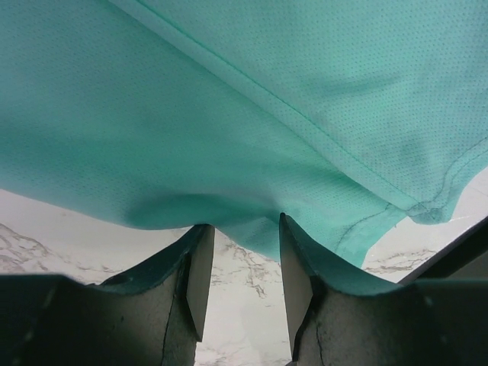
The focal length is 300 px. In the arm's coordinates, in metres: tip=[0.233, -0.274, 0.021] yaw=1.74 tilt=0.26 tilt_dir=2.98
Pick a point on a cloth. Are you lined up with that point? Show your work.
Cloth: pixel (155, 114)
Where the gripper would land: (243, 211)
Error right in the image: about -0.035 m
Error up in the image: about 0.055 m
Image right, in the arm's axes = (cos(yaw), sin(yaw)) = (cos(1.74), sin(1.74)) = (-0.168, 0.986)
Image up, in the arm's axes = (-sin(yaw), cos(yaw)) = (-0.986, -0.168)
Move = error right * image right + error up * image up = -0.035 * (-0.168, 0.986) + 0.055 * (-0.986, -0.168) = (-0.048, -0.044) m
New position = tip + move = (0.233, -0.274) + (-0.048, -0.044) = (0.185, -0.318) m
Length of the move = sqrt((-0.048)^2 + (-0.044)^2) = 0.065 m
Lined up (within 0.02 m)? 0.065 >= 0.02, so no
